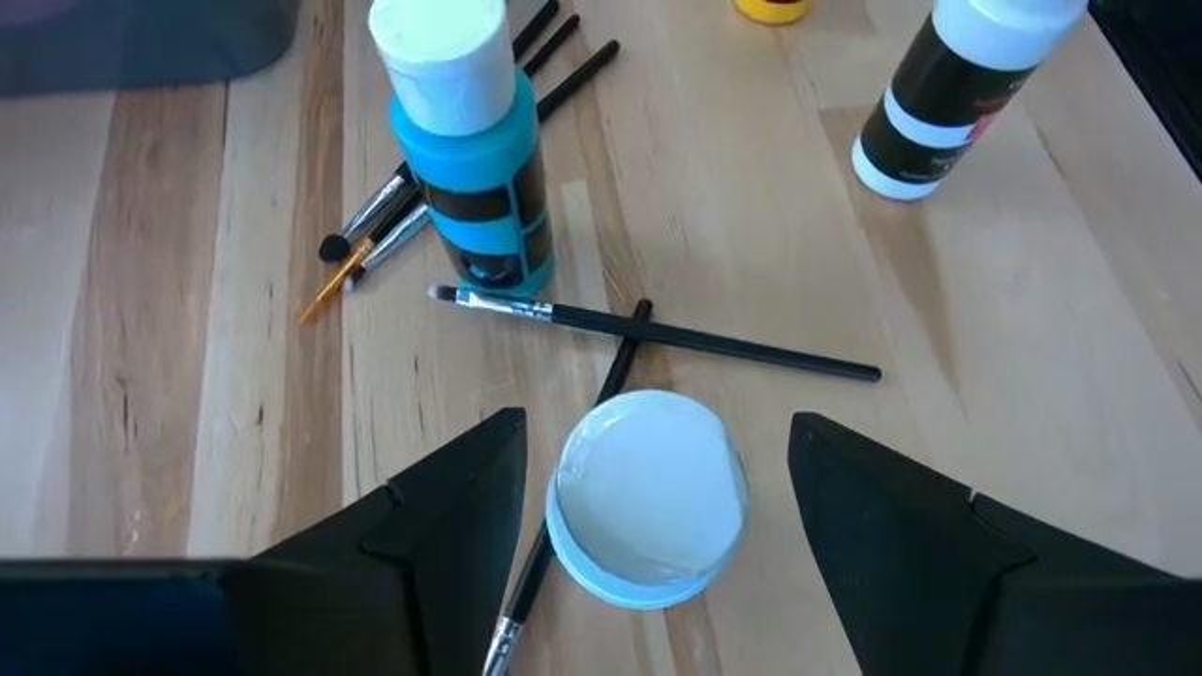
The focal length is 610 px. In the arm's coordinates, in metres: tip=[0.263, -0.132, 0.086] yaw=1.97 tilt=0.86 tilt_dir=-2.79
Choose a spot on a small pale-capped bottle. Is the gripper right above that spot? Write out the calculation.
Small pale-capped bottle: at (647, 498)
Spot straight below the gripper: (661, 448)
Gap right in the image: about -0.006 m
Gap up in the image: about -0.017 m
Image right, in the arm's axes = (cos(yaw), sin(yaw)) = (cos(1.97), sin(1.97)) = (-0.389, 0.921)
Image up, in the arm's axes = (-sin(yaw), cos(yaw)) = (-0.921, -0.389)
Move = gap right * image right + gap up * image up = -0.006 * (-0.389, 0.921) + (-0.017) * (-0.921, -0.389) = (0.018, 0.001) m
Target = tip + move = (0.263, -0.132) + (0.018, 0.001) = (0.281, -0.131) m
Length of the move = sqrt(0.018^2 + 0.001^2) = 0.018 m
Lined up (within 0.02 m)? 0.018 < 0.02, so yes
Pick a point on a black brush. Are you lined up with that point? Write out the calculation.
Black brush: at (656, 337)
Spot straight below the gripper: (661, 448)
Gap right in the image: about 0.009 m
Gap up in the image: about 0.057 m
Image right, in the arm's axes = (cos(yaw), sin(yaw)) = (cos(1.97), sin(1.97)) = (-0.389, 0.921)
Image up, in the arm's axes = (-sin(yaw), cos(yaw)) = (-0.921, -0.389)
Move = gap right * image right + gap up * image up = 0.009 * (-0.389, 0.921) + 0.057 * (-0.921, -0.389) = (-0.056, -0.014) m
Target = tip + move = (0.263, -0.132) + (-0.056, -0.014) = (0.207, -0.146) m
Length of the move = sqrt((-0.056)^2 + (-0.014)^2) = 0.058 m
Lined up (within 0.02 m)? 0.058 >= 0.02, so no
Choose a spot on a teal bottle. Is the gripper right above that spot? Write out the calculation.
Teal bottle: at (470, 160)
Spot straight below the gripper: (661, 448)
Gap right in the image: about -0.040 m
Gap up in the image: about 0.065 m
Image right, in the arm's axes = (cos(yaw), sin(yaw)) = (cos(1.97), sin(1.97)) = (-0.389, 0.921)
Image up, in the arm's axes = (-sin(yaw), cos(yaw)) = (-0.921, -0.389)
Move = gap right * image right + gap up * image up = -0.040 * (-0.389, 0.921) + 0.065 * (-0.921, -0.389) = (-0.044, -0.062) m
Target = tip + move = (0.263, -0.132) + (-0.044, -0.062) = (0.219, -0.194) m
Length of the move = sqrt((-0.044)^2 + (-0.062)^2) = 0.076 m
Lined up (within 0.02 m)? 0.076 >= 0.02, so no
